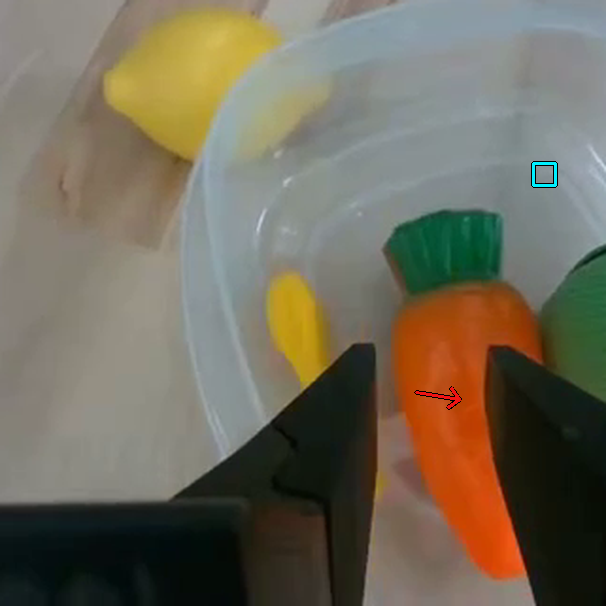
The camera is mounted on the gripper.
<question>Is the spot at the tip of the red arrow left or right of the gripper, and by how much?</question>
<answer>0.3 inches right</answer>
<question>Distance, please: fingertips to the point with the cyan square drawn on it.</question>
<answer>5.1 inches</answer>
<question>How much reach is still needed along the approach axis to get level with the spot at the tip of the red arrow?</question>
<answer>1.4 inches</answer>
